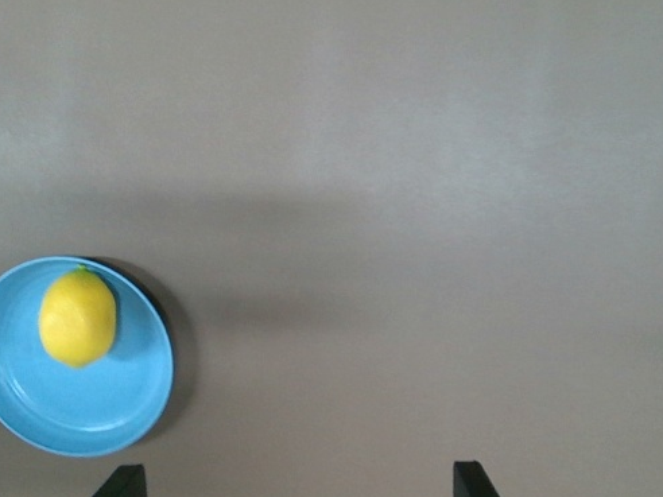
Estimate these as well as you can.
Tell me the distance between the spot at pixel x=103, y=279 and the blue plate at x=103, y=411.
13.4 cm.

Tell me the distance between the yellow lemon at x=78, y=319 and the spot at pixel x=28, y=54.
25.1 cm.

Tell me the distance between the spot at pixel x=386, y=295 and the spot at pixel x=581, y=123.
23.1 cm.

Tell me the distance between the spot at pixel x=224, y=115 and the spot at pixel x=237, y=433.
30.9 cm.

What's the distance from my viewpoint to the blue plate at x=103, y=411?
51.2 cm.

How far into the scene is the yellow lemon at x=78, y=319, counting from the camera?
44.8 cm.

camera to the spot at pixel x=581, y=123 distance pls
46.3 cm.

